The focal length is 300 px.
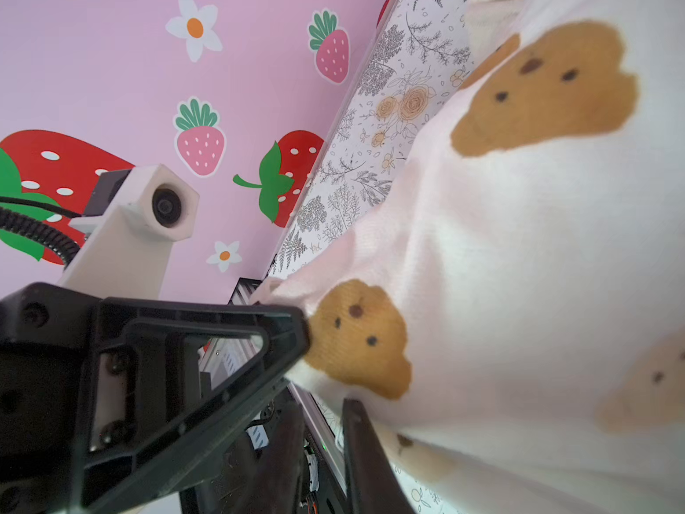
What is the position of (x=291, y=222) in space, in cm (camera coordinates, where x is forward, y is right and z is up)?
(54.3, -9.7, 6.1)

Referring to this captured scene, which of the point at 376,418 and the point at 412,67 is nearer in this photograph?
the point at 376,418

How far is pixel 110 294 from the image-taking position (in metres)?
0.128

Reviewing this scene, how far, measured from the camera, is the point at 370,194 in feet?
1.260

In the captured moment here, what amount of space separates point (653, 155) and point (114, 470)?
159mm

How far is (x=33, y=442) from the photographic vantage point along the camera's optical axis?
0.079m

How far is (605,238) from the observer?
0.223 feet

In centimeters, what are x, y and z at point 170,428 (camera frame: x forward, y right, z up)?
(9.0, -5.5, -5.1)

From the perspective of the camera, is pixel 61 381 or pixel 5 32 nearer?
pixel 61 381

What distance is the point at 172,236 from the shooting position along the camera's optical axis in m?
0.147

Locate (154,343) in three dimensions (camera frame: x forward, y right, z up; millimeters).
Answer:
(109, -73, -31)

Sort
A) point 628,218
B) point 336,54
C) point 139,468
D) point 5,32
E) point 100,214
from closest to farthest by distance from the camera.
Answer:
point 628,218, point 139,468, point 100,214, point 5,32, point 336,54

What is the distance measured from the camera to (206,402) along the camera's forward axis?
93 millimetres

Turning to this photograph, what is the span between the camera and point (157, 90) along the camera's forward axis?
0.351 meters

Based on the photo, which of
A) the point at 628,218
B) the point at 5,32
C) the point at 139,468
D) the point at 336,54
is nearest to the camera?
the point at 628,218

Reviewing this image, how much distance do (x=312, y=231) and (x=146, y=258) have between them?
1.026 ft

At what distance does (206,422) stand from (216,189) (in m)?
0.416

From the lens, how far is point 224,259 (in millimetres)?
519

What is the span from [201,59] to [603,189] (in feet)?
1.445

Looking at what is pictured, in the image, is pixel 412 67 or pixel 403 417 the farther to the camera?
pixel 412 67

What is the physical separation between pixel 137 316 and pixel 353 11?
0.507 meters

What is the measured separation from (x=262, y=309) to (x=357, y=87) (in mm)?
442

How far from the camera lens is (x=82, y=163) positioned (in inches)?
13.24
